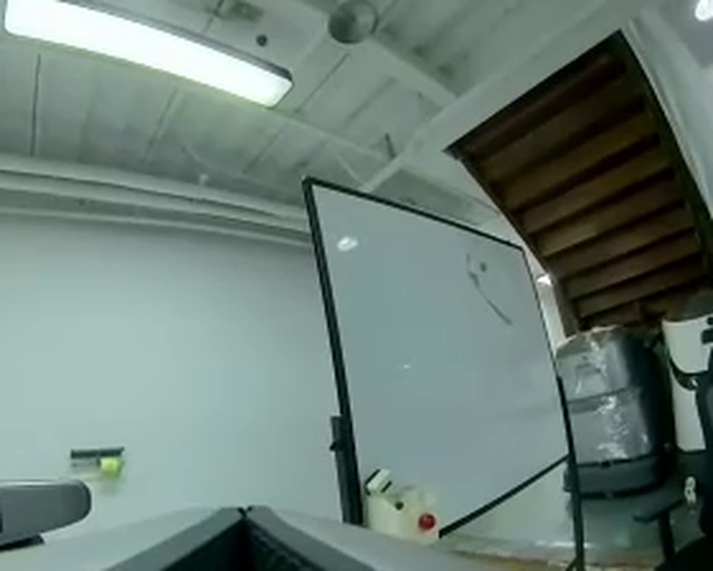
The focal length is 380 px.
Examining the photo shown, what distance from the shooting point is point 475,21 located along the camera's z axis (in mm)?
1875

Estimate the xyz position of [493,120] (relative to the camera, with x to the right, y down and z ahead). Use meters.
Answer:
(0.916, -1.060, 2.483)

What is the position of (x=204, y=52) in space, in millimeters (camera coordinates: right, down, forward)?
(-540, -932, 1309)

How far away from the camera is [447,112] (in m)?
2.17

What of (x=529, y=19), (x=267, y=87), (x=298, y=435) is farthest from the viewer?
(x=298, y=435)

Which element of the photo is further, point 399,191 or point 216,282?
point 399,191

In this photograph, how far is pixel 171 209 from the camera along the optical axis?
2.20 m

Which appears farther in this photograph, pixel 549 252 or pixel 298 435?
pixel 549 252

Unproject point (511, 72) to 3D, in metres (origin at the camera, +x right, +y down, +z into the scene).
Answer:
(0.856, -1.113, 1.958)

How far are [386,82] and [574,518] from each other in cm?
235.0

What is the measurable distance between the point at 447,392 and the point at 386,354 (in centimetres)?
23.3

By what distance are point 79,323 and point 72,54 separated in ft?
4.78

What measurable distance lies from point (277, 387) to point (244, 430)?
16.21 inches

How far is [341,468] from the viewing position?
2.363 ft

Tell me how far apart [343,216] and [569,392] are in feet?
7.40

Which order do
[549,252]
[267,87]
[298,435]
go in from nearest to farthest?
[267,87], [298,435], [549,252]

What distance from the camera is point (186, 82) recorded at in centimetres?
155.9

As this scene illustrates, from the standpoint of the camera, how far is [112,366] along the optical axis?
1.88m

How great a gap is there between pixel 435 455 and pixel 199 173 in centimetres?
238.4

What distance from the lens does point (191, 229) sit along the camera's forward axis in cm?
260.7

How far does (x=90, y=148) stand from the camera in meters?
1.95

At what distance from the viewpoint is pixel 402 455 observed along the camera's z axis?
0.81 metres

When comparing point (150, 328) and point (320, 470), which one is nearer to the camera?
point (150, 328)
